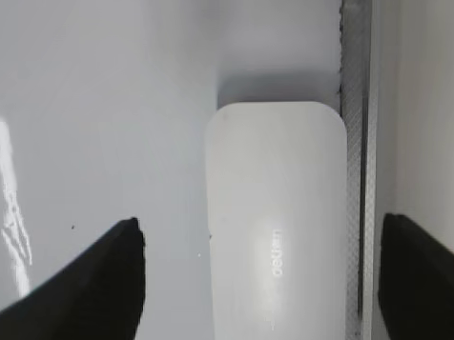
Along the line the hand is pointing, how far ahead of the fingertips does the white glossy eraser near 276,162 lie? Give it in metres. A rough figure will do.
Looks like 0.11 metres.

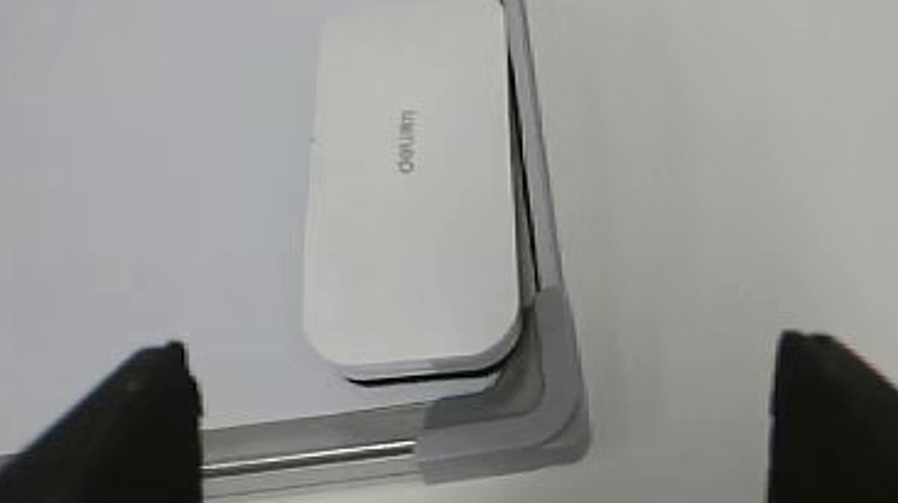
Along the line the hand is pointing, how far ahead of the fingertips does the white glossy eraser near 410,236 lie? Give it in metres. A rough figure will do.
Looks like 0.23 metres.

